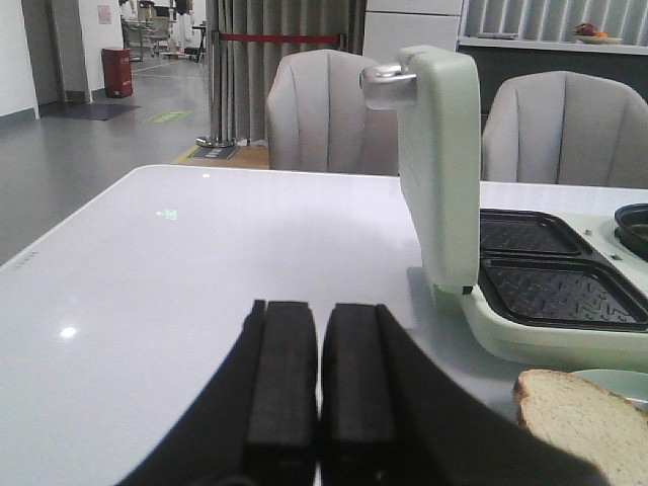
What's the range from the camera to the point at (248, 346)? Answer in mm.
95
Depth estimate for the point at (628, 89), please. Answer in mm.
1296
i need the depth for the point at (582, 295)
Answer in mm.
425
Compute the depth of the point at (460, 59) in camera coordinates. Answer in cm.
32.6
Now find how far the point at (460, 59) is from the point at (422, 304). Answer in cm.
25.7
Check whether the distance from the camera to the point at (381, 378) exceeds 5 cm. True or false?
True
